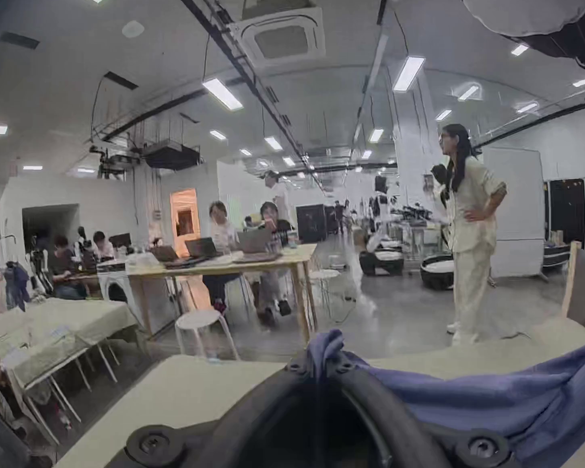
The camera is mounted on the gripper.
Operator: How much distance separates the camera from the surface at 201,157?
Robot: The depth is 6.77 meters.
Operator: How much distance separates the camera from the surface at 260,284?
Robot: The depth is 2.26 meters.
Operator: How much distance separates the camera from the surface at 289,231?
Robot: The depth is 2.10 meters.
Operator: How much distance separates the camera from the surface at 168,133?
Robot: The depth is 5.88 meters.
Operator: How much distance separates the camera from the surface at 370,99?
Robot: The depth is 5.54 meters.
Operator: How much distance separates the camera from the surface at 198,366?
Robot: The depth is 0.80 meters.
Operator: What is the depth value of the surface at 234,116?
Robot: Looks like 6.20 meters.
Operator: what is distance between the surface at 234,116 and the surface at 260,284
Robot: I'd say 5.78 meters.
